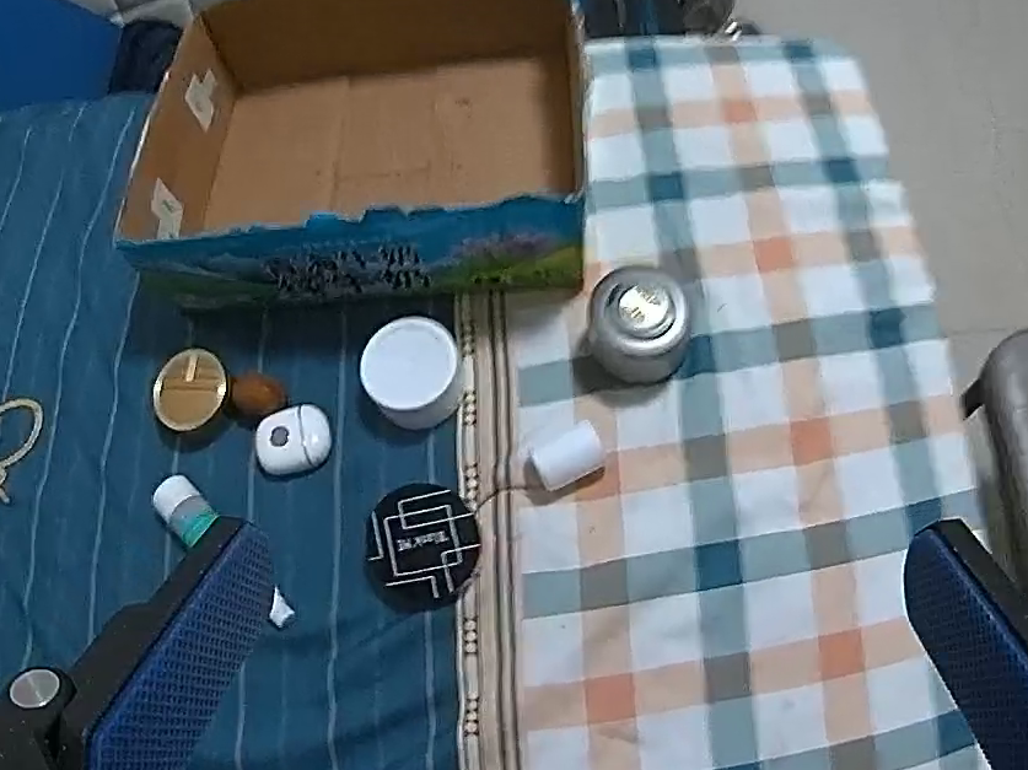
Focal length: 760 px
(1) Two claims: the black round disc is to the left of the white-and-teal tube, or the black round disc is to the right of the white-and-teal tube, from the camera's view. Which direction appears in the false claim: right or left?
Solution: Left
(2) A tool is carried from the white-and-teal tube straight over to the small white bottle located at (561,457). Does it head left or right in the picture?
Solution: Right
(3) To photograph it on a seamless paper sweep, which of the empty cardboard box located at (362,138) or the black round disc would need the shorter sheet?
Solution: The black round disc
